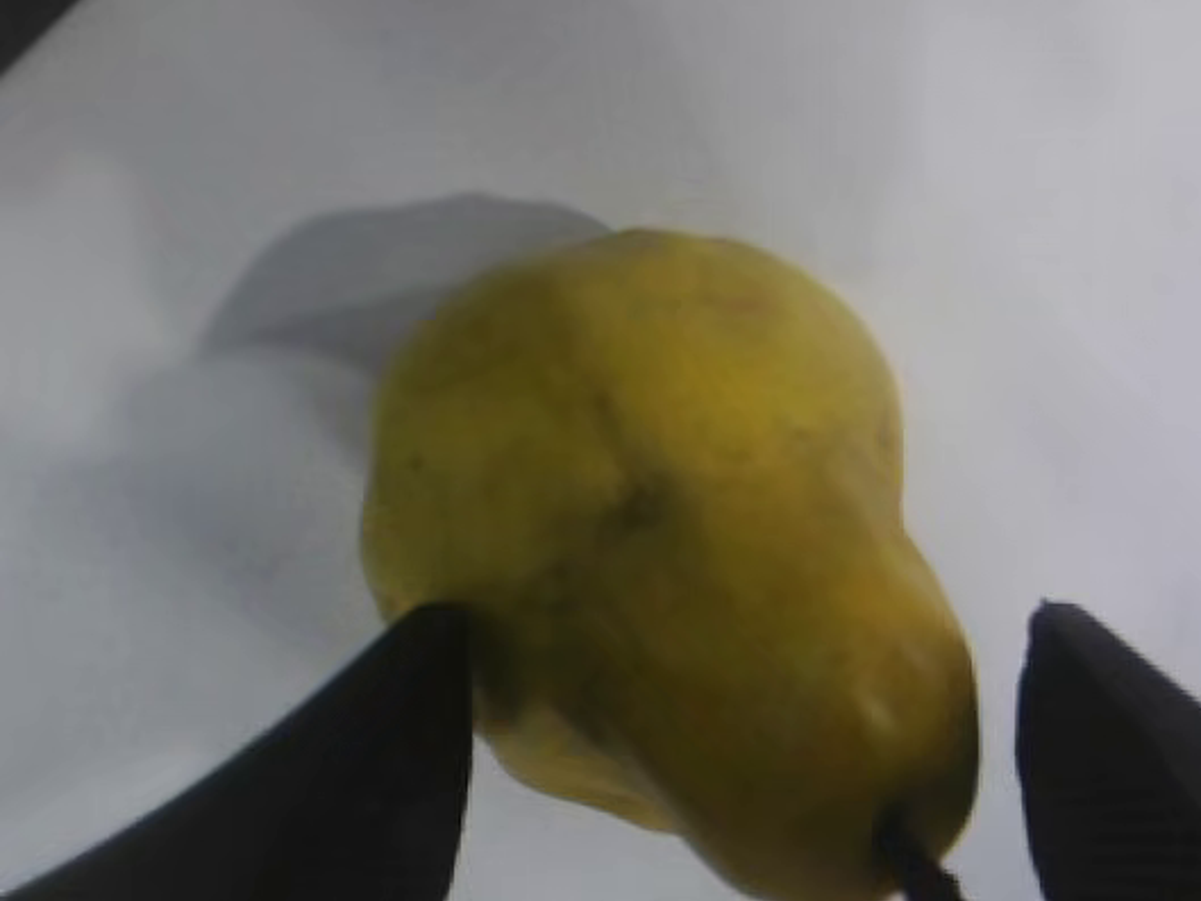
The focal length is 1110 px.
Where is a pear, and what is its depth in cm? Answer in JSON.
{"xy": [670, 554], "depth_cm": 10.2}
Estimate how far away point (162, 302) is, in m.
0.147
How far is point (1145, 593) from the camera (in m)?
0.204
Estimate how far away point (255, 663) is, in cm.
15.6
